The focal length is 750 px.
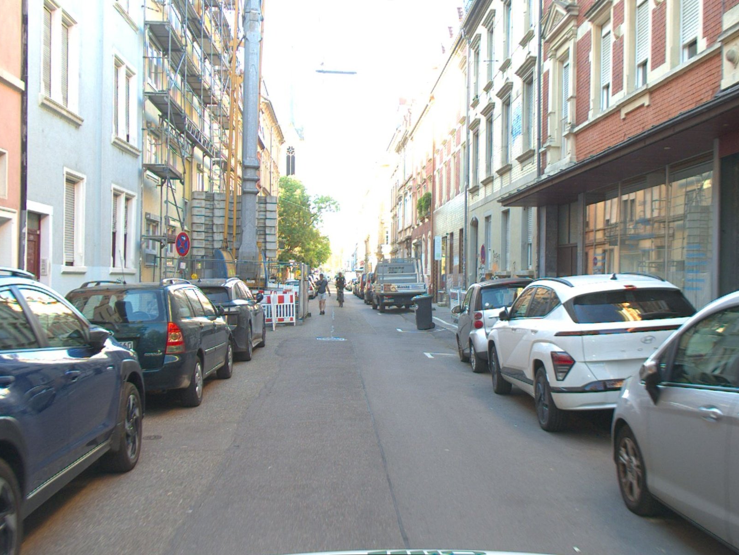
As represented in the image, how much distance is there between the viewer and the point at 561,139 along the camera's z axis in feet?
66.2

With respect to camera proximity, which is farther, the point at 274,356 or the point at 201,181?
the point at 201,181

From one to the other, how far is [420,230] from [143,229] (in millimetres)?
32571

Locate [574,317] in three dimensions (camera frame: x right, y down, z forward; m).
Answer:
(2.11, 0.39, 7.61)

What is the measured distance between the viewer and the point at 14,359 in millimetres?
3852

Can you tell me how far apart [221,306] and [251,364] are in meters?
2.38

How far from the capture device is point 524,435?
296 inches

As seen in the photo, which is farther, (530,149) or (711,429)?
(530,149)

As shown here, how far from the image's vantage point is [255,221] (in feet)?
86.7

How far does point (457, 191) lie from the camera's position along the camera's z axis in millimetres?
37168

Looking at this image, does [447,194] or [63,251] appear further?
[447,194]

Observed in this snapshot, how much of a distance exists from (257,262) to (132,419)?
20.6 metres

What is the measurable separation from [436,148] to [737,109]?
3667 cm

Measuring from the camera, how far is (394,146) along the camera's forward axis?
3005 inches

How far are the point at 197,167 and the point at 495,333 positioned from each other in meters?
24.0

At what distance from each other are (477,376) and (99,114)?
12.3m

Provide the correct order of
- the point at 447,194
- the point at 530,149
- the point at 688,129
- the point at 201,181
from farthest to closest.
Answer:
the point at 447,194
the point at 201,181
the point at 530,149
the point at 688,129

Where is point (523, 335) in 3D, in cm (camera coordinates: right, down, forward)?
(189, 68, 911)

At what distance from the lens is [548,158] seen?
2064 cm

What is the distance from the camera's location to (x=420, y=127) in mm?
52844

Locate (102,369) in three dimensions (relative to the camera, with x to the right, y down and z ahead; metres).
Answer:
(-1.87, 0.62, 5.29)

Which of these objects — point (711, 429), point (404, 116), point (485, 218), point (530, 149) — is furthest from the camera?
point (404, 116)

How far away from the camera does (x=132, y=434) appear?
6.07 metres
